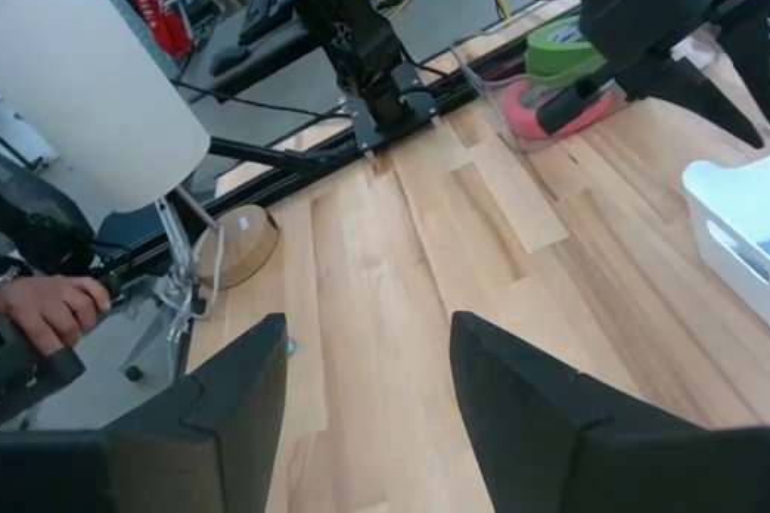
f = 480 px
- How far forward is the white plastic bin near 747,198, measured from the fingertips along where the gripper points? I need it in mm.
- about 260 mm
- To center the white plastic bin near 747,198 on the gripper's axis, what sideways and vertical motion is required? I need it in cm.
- right by 31.2 cm and down by 3.4 cm
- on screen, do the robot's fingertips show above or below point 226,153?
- below
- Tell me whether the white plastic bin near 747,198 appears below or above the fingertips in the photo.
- above
